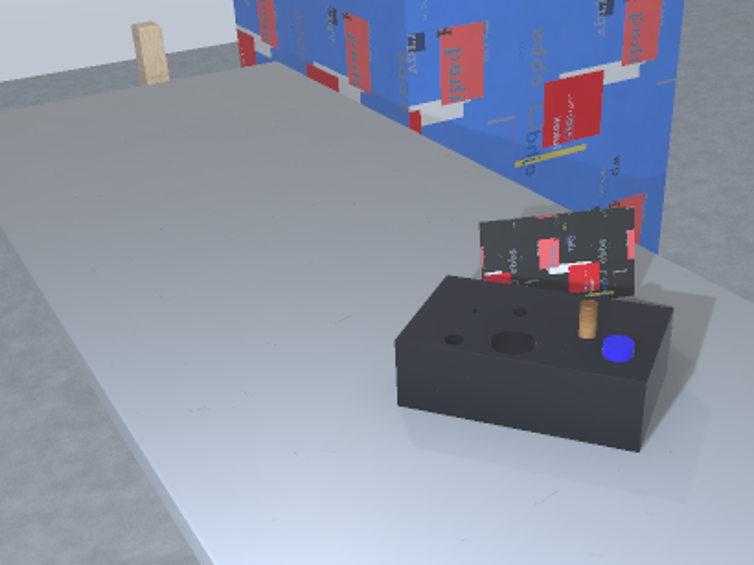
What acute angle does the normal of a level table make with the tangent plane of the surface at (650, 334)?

90 deg

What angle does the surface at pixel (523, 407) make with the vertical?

0 deg

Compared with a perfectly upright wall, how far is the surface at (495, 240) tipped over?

13 deg

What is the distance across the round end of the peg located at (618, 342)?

0.022 metres

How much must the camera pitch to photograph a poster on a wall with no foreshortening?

27 deg

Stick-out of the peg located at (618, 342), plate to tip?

0.009 metres

